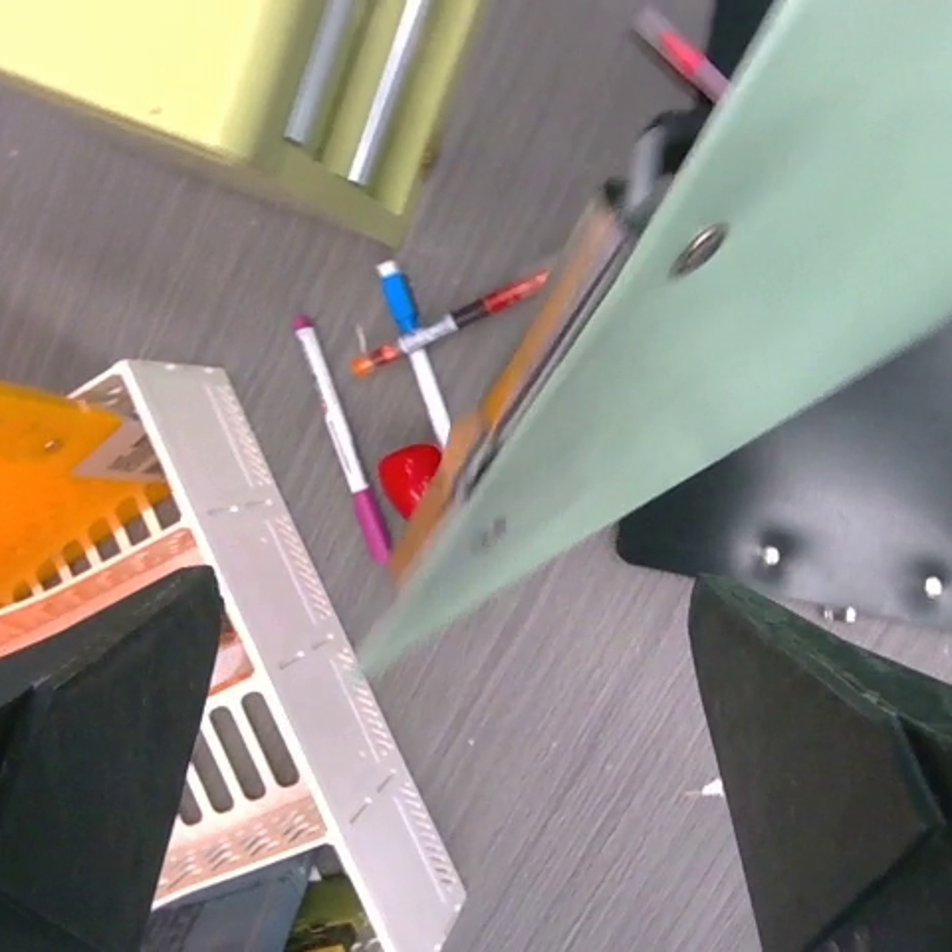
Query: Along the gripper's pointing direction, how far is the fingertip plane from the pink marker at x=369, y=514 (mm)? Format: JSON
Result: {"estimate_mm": 201}
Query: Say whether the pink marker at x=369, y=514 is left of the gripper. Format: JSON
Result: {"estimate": true}
